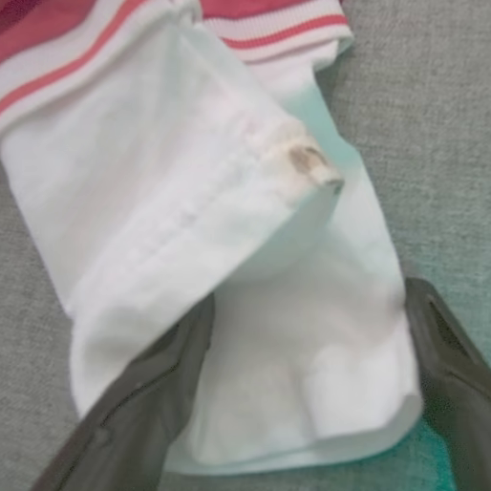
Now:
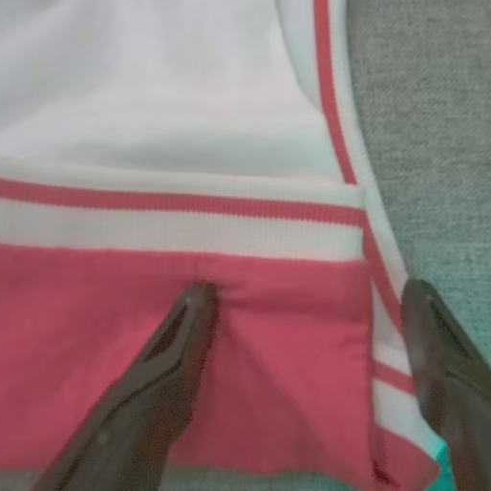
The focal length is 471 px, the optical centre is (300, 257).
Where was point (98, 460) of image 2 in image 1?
on the gripper
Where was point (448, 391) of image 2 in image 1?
on the gripper
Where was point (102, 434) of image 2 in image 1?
on the gripper
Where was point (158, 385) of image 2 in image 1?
on the gripper
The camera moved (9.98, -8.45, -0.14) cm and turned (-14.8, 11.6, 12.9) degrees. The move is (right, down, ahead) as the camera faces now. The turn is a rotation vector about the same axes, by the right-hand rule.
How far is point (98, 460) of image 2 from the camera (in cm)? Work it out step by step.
In image 1: it moves with the camera, so can't triangulate
Depth ≈ 6.6 cm
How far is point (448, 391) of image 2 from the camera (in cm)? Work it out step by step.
In image 1: it moves with the camera, so can't triangulate
Depth ≈ 7.6 cm
